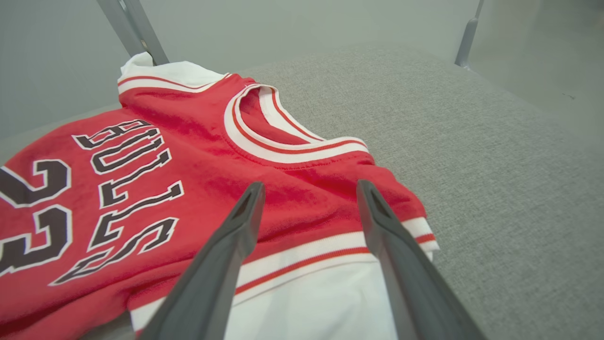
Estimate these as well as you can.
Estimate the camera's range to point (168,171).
177mm.
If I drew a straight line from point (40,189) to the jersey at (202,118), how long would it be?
129mm.
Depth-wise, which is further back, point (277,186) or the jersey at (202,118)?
The jersey at (202,118).
